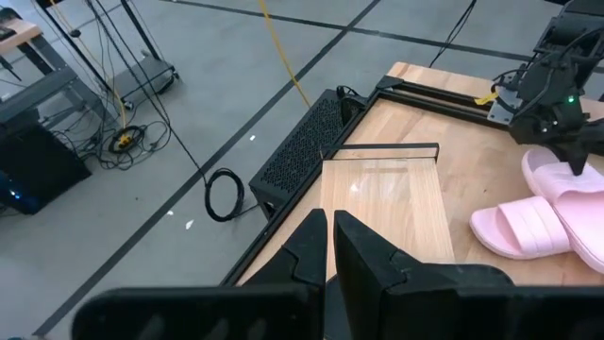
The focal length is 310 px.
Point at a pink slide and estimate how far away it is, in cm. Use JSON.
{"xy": [519, 229], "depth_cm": 50.7}
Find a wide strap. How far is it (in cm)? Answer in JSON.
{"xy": [538, 229], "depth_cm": 49.9}
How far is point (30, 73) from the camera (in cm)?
230.2
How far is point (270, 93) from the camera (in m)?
2.40
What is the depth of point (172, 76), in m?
2.67
